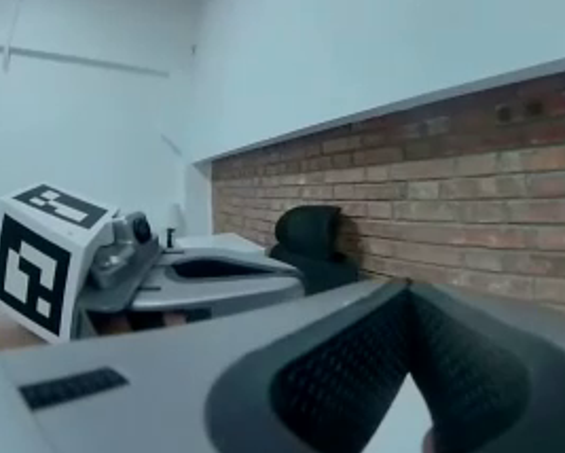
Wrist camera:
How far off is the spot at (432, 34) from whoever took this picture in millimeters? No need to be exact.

Approximately 538 millimeters

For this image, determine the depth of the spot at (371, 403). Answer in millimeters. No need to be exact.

Approximately 99 millimeters

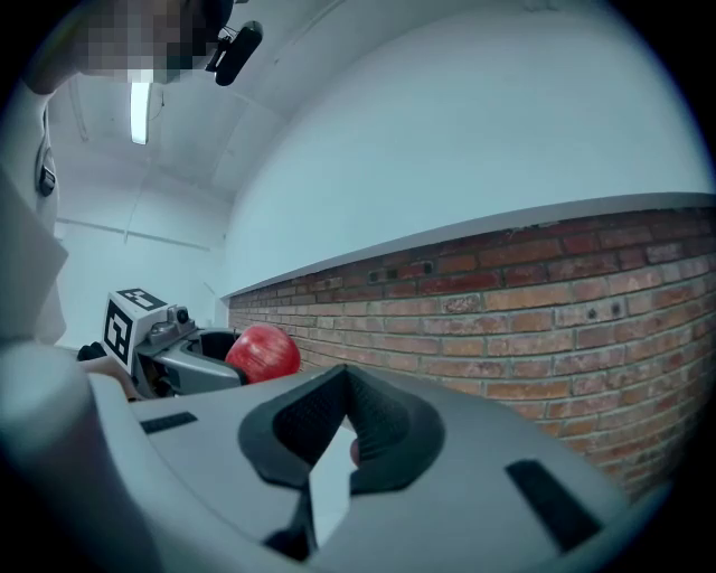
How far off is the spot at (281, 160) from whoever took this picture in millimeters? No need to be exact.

Approximately 1027 millimeters

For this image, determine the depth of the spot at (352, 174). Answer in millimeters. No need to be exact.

Approximately 531 millimeters

